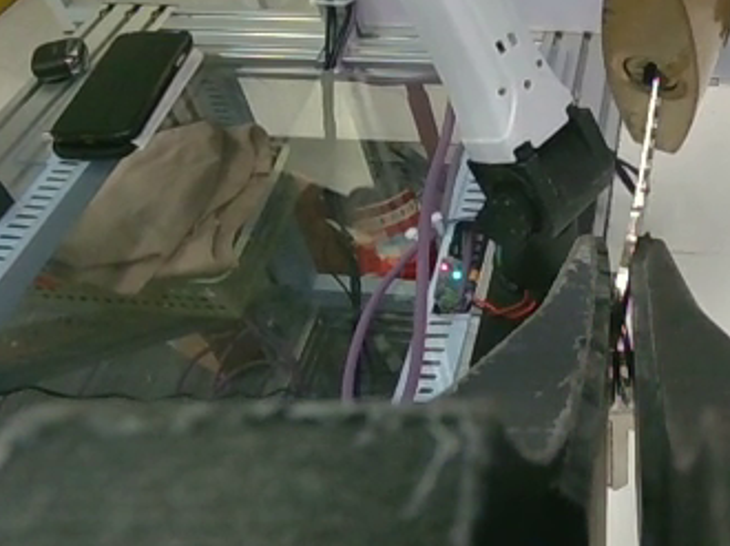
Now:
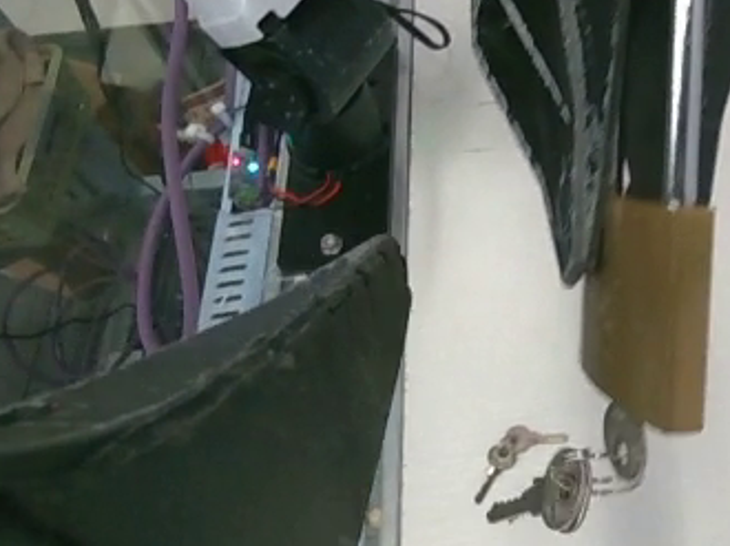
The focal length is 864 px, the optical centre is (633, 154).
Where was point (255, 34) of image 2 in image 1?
[509, 157]
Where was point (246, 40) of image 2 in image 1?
[499, 161]
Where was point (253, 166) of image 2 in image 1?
[457, 275]
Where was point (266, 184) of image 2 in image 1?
[466, 293]
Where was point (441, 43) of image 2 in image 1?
[642, 193]
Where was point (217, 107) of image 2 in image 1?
[436, 216]
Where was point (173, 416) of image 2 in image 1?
on the gripper
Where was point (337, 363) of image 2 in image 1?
on the gripper
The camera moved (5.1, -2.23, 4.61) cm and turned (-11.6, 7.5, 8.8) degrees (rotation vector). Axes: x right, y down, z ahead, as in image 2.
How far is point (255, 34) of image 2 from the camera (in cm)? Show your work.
Match in image 1: (509, 157)
Lens distortion: small
Without the rotation = (509, 157) rotated by (11.6, -7.5, -8.8) degrees = (376, 7)
Shift in x = 376 − 255 = 121 px
Pixels from centre = 376 − 633 = -257 px
Depth = (focal length × move right − pixels from centre × move ahead) ÷ shift = (864 × 5.1 − (-257) × 4.61) ÷ 121 = (4406.4 − (-1184.77)) ÷ 121 = 5591.17 ÷ 121 = 46.2 cm
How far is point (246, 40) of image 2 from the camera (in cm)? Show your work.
Match in image 1: (499, 161)
Lens distortion: small
Without the rotation = (499, 161) rotated by (11.6, -7.5, -8.8) degrees = (366, 13)
Shift in x = 366 − 246 = 120 px
Pixels from centre = 366 − 633 = -267 px
Depth = (focal length × move right − pixels from centre × move ahead) ÷ shift = (864 × 5.1 − (-267) × 4.61) ÷ 120 = (4406.4 − (-1230.87)) ÷ 120 = 5637.27 ÷ 120 = 47.0 cm
